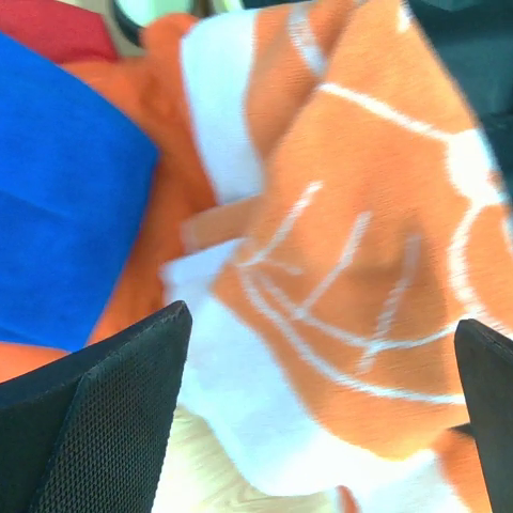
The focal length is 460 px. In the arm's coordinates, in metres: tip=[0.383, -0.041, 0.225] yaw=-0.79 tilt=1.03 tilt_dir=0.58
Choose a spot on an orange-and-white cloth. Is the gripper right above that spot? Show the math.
Orange-and-white cloth: at (357, 245)
Where the gripper would land: (288, 318)
Offset right in the picture: about 0.020 m
Offset up in the picture: about 0.028 m
Picture right, in the arm's axes = (cos(yaw), sin(yaw)) = (cos(-0.79), sin(-0.79)) = (0.704, -0.710)
Picture up, in the arm's axes = (-sin(yaw), cos(yaw)) = (0.710, 0.704)
Move = offset right * picture right + offset up * picture up = 0.020 * (0.704, -0.710) + 0.028 * (0.710, 0.704) = (0.034, 0.006) m
New position = tip + move = (0.383, -0.041) + (0.034, 0.006) = (0.417, -0.035) m
Distance to move = sqrt(0.034^2 + 0.006^2) = 0.035 m
Lined up (within 0.02 m)? 0.035 >= 0.02, so no
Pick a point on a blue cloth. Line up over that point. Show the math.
Blue cloth: at (11, 165)
Where the gripper would land: (288, 318)
Offset right in the picture: about -0.135 m
Offset up in the picture: about 0.078 m
Picture right, in the arm's axes = (cos(yaw), sin(yaw)) = (cos(-0.79), sin(-0.79)) = (0.704, -0.710)
Picture up, in the arm's axes = (-sin(yaw), cos(yaw)) = (0.710, 0.704)
Move = offset right * picture right + offset up * picture up = -0.135 * (0.704, -0.710) + 0.078 * (0.710, 0.704) = (-0.040, 0.151) m
New position = tip + move = (0.383, -0.041) + (-0.040, 0.151) = (0.343, 0.110) m
Distance to move = sqrt((-0.040)^2 + 0.151^2) = 0.156 m
Already lined up (within 0.02 m)? 0.156 >= 0.02, so no
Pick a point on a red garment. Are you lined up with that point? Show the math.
Red garment: at (62, 31)
Where the gripper would land: (288, 318)
Offset right in the picture: about -0.127 m
Offset up in the picture: about 0.181 m
Picture right, in the arm's axes = (cos(yaw), sin(yaw)) = (cos(-0.79), sin(-0.79)) = (0.704, -0.710)
Picture up, in the arm's axes = (-sin(yaw), cos(yaw)) = (0.710, 0.704)
Move = offset right * picture right + offset up * picture up = -0.127 * (0.704, -0.710) + 0.181 * (0.710, 0.704) = (0.039, 0.218) m
New position = tip + move = (0.383, -0.041) + (0.039, 0.218) = (0.422, 0.177) m
Distance to move = sqrt(0.039^2 + 0.218^2) = 0.221 m
Lined up (within 0.02 m)? 0.221 >= 0.02, so no
